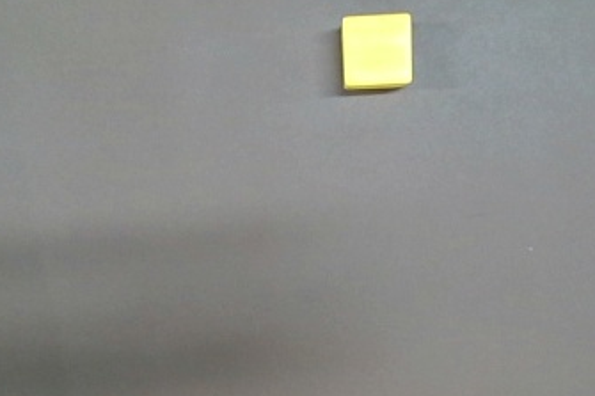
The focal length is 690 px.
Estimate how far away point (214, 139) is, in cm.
56.1
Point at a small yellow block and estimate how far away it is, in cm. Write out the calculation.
Pixel: (377, 39)
Edge pixels: (375, 15), (379, 88)
Size in the image = sqrt((379 - 375)^2 + (88 - 15)^2) = 73 px
Physical size ≈ 5.1 cm
Distance from the camera = focal length * physical size / size in the image = 690 * 5.1 / 73 = 48.2 cm
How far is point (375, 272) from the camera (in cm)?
58.3
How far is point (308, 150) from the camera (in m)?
0.562
